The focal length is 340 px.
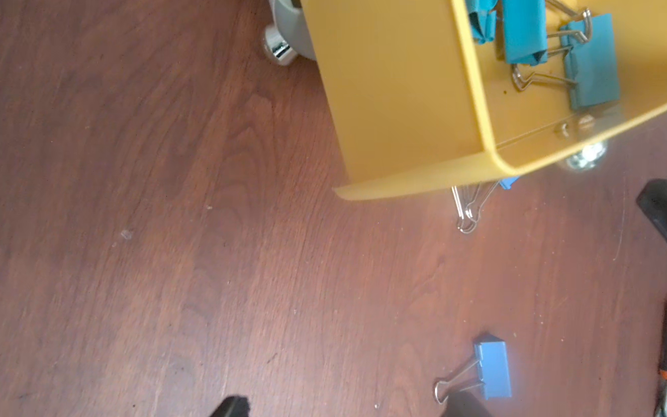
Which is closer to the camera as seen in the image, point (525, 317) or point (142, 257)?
point (142, 257)

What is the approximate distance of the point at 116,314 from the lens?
7.58 inches

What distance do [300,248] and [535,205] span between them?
0.899 feet

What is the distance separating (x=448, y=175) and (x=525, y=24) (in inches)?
4.99

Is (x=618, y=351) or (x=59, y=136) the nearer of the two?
(x=59, y=136)

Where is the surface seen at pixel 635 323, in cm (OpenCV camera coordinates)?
(42.8, 15.2, 45.4)

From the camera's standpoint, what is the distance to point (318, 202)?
9.72 inches

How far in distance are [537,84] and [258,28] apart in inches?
7.08

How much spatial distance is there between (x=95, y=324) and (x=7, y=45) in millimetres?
137

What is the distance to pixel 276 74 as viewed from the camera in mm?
234

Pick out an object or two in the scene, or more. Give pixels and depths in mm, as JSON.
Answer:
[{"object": "lone blue clip", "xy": [493, 369], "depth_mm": 308}]

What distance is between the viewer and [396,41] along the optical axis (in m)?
0.092

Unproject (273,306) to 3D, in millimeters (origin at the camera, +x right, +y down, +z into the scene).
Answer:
(-40, 62, 231)

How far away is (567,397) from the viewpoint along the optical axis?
381mm

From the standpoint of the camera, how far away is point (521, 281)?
1.140ft

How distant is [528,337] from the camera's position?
35.1 centimetres

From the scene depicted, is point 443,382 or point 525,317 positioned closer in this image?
point 443,382

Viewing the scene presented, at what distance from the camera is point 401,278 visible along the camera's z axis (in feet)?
0.915
